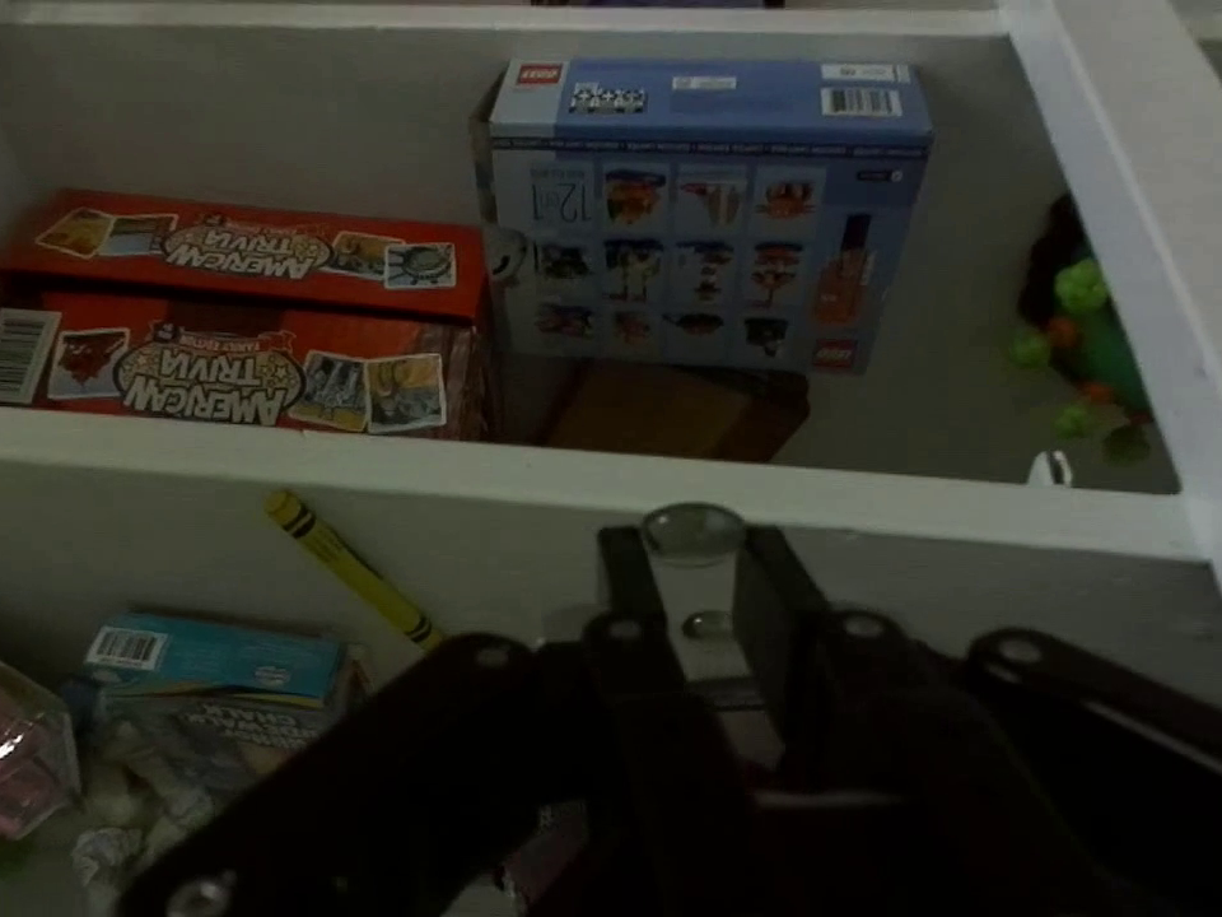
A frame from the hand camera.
If you covered the right half of this photo with your hand, would most of the yellow crayon still be visible? Format: JSON
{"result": "yes"}
Suppose the left side of the image were blacked out. Would the yellow crayon be hidden? Format: JSON
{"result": "yes"}
